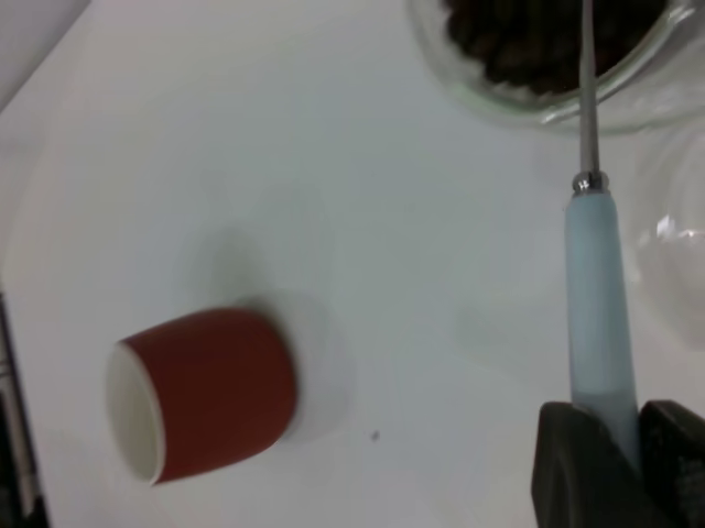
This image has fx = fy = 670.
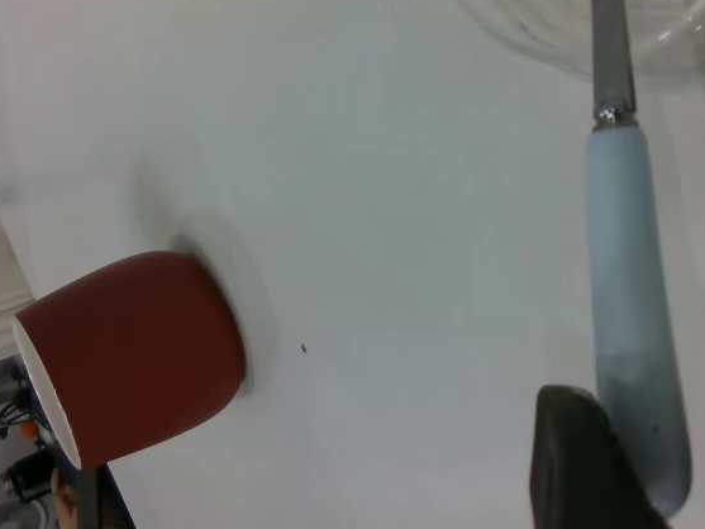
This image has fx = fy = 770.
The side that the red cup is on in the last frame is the left.
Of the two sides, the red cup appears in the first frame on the left.
